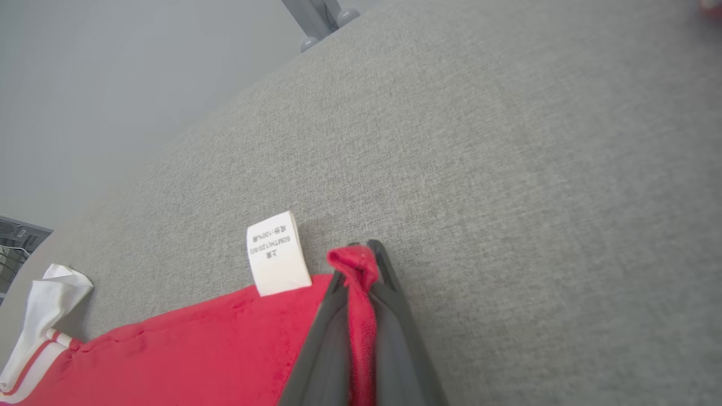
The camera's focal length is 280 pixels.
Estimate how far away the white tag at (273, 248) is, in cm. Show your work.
Actual size ≈ 3.0 cm
Edges: (266, 219), (285, 291)
Size in pixels = sqrt((285 - 266)^2 + (291 - 219)^2) = 74 px
Depth = focal length * actual size / size in pixels = 280 * 3.0 / 74 = 11.4 cm
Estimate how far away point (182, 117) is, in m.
0.575
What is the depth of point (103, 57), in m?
0.455
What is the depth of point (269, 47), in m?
0.481
